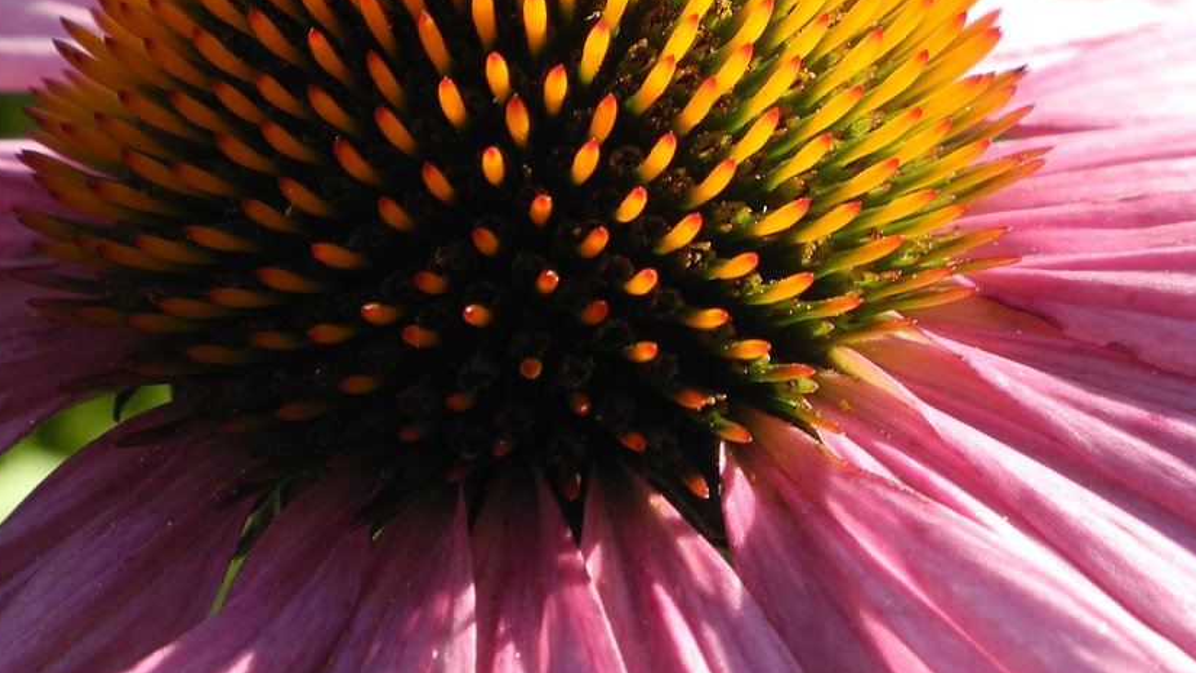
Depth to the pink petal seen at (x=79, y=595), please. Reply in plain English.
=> From the lens, the pink petal seen at (x=79, y=595) is about 9.5 cm away.
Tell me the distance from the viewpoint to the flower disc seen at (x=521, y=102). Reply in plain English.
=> From the viewpoint of this photo, the flower disc seen at (x=521, y=102) is 9.9 cm away.
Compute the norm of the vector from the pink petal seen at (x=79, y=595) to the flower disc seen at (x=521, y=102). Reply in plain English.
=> As the crow flies, the pink petal seen at (x=79, y=595) to the flower disc seen at (x=521, y=102) is 2.2 cm.
